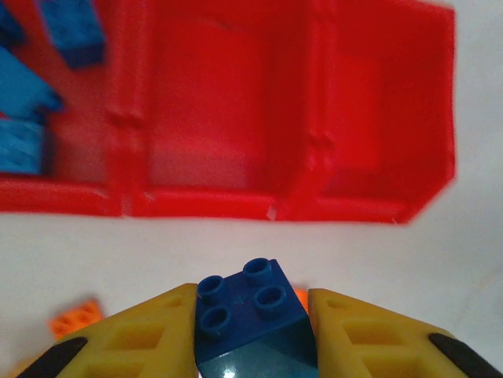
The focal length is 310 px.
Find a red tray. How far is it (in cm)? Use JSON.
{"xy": [228, 203], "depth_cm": 22.3}
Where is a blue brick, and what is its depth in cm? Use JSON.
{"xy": [250, 316], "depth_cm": 8.4}
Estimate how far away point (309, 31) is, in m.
0.211
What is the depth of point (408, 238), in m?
0.320
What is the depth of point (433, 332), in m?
0.064
